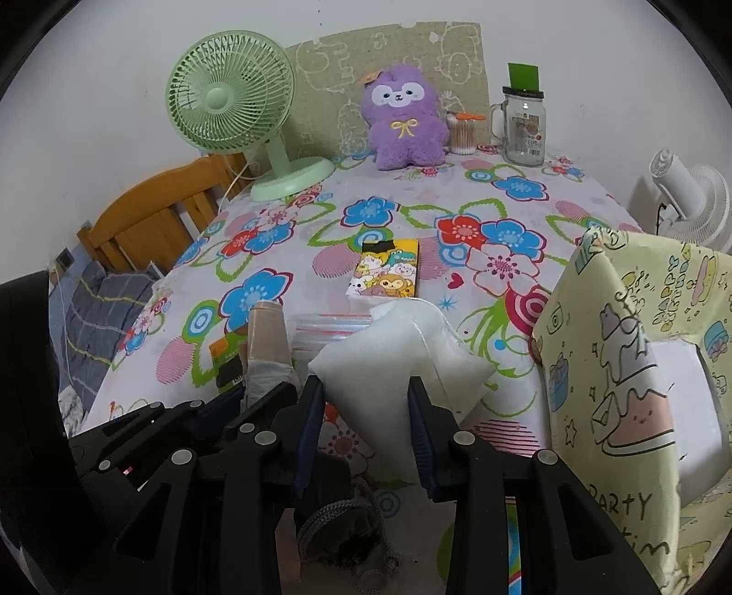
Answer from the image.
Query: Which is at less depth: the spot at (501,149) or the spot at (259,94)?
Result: The spot at (259,94)
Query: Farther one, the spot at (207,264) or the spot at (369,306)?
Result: The spot at (207,264)
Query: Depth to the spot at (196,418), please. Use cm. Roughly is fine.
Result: 11 cm
